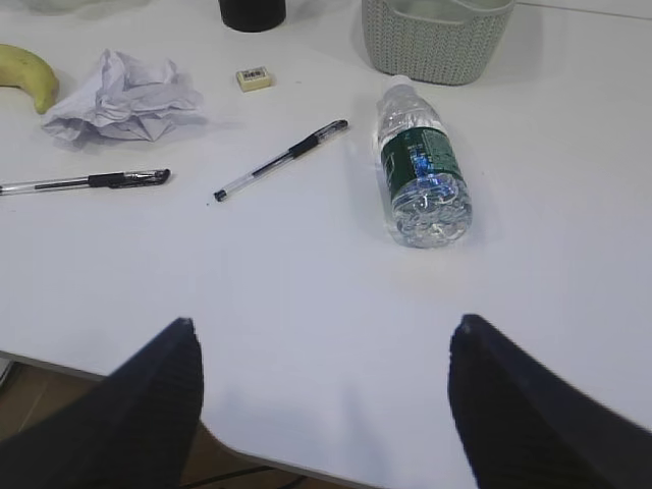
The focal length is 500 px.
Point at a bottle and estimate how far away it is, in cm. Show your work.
Location: (431, 201)
Edge pixels: (383, 168), (453, 153)
Size in the image = √((453 - 383)² + (168 - 153)²) = 72 px
Actual size ≈ 5.6 cm
Depth = focal length × actual size / size in the image = 500 × 5.6 / 72 = 38.9 cm
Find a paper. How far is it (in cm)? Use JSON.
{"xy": [129, 99], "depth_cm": 42.4}
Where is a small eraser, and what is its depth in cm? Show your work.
Location: (257, 78)
Edge pixels: (239, 82), (270, 76)
Size in the image = √((270 - 239)² + (82 - 76)²) = 32 px
Actual size ≈ 3.4 cm
Depth = focal length × actual size / size in the image = 500 × 3.4 / 32 = 53.1 cm
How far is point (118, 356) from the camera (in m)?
0.337
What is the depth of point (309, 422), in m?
0.311
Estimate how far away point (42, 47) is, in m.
0.573
